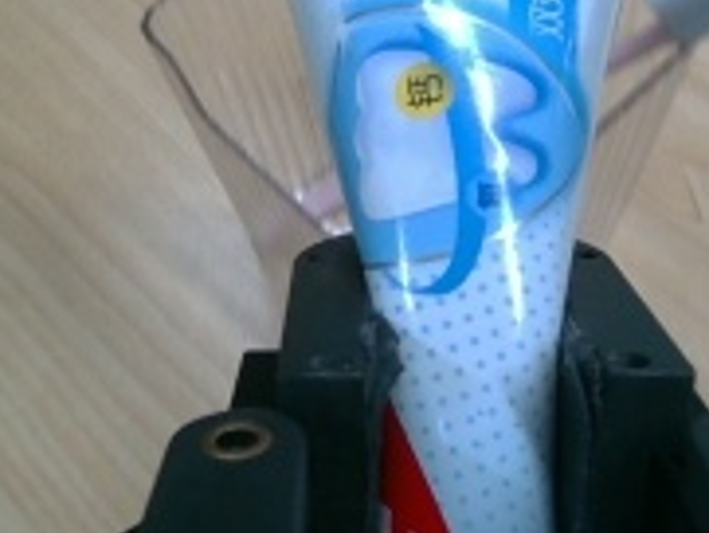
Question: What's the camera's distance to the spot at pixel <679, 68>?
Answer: ~0.192 m

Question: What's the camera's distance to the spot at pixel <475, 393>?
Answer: ~0.080 m

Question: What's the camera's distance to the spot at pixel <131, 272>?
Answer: ~0.307 m

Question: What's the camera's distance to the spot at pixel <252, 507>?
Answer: ~0.062 m

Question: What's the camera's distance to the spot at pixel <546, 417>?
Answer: ~0.082 m

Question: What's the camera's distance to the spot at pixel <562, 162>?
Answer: ~0.081 m

